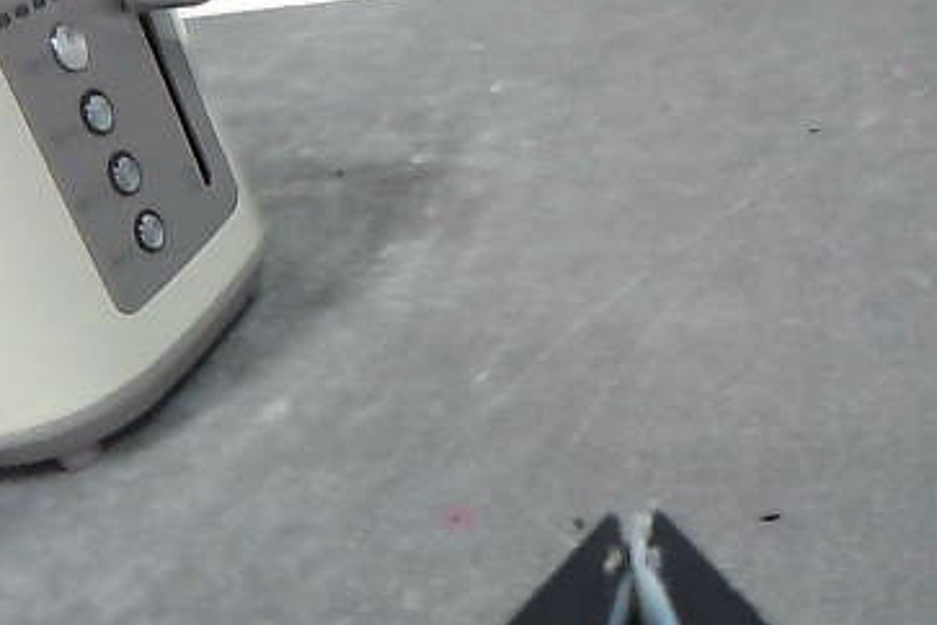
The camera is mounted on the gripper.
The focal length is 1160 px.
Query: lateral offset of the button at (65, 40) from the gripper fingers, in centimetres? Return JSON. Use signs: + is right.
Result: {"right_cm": -16.8}
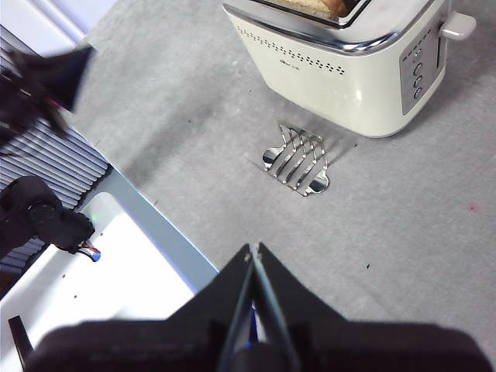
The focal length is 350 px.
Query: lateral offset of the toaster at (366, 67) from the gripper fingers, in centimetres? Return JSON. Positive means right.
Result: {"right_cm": 10.7}
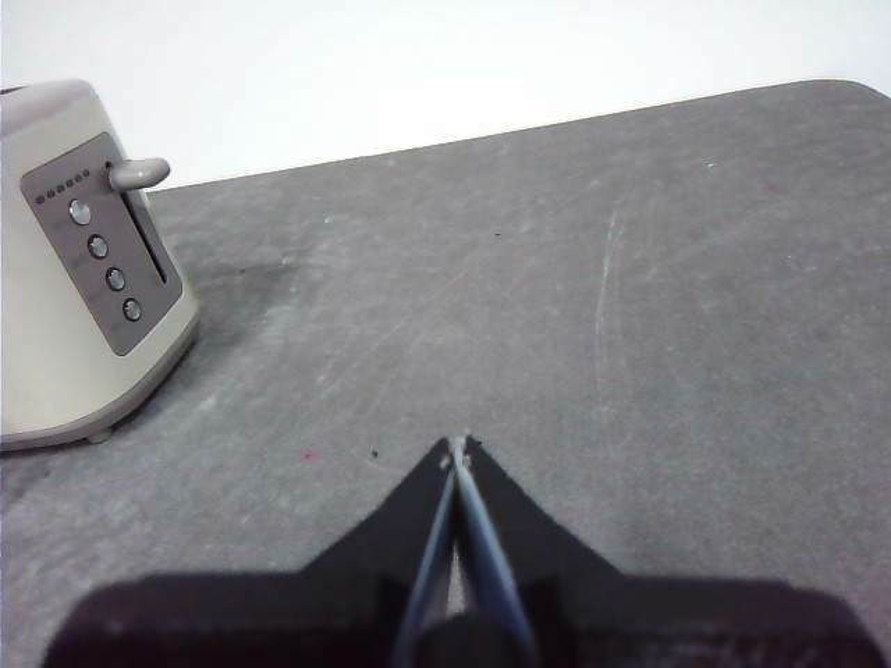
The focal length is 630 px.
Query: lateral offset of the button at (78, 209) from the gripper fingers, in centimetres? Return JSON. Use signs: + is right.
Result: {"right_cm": -20.3}
